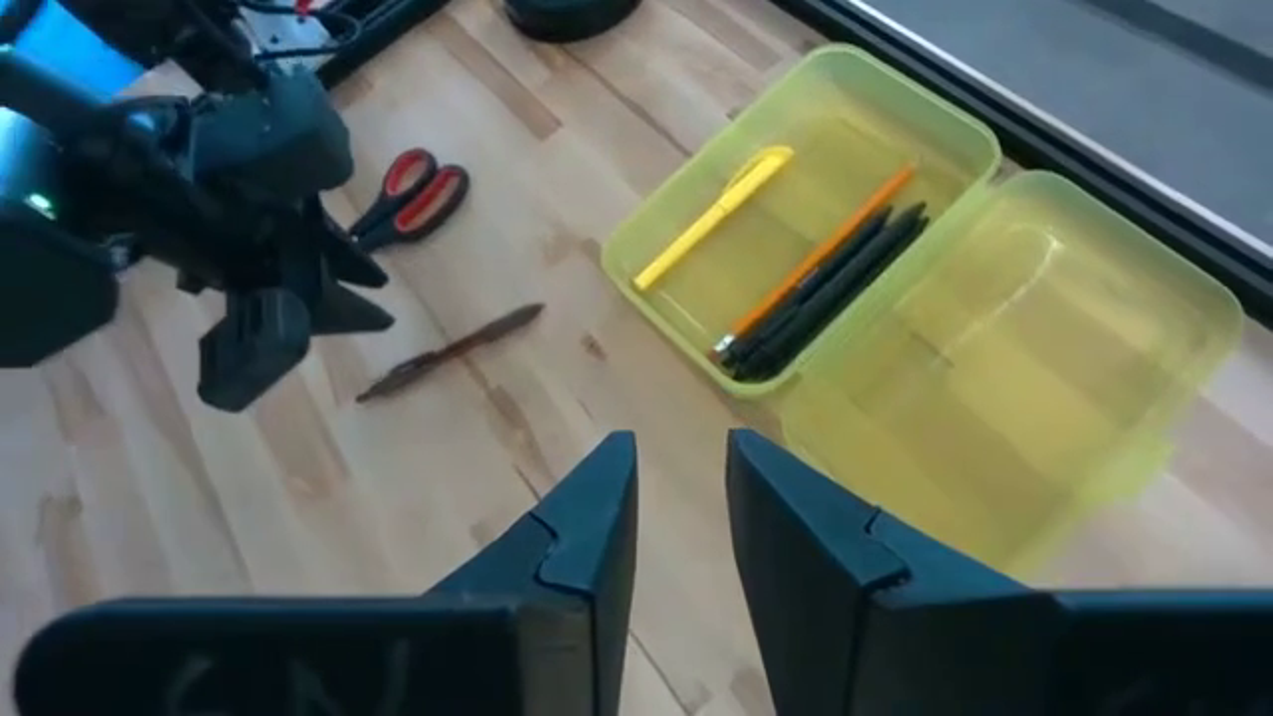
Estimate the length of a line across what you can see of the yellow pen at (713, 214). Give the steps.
True size ≈ 13.4 cm
Edge pixels: (639, 289), (782, 147)
Apparent size = √((782 − 639)² + (289 − 147)²) = 202 px
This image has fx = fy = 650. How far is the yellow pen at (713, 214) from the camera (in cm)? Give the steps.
Depth = focal length × true size ÷ apparent size = 650 × 13.4 ÷ 202 = 43.1 cm
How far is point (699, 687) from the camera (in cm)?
32.6
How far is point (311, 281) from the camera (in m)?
0.310
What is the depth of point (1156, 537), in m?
0.307
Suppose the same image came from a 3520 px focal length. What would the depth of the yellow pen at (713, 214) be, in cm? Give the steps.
Depth = focal length × true size ÷ apparent size = 3520 × 13.4 ÷ 202 = 233.5 cm
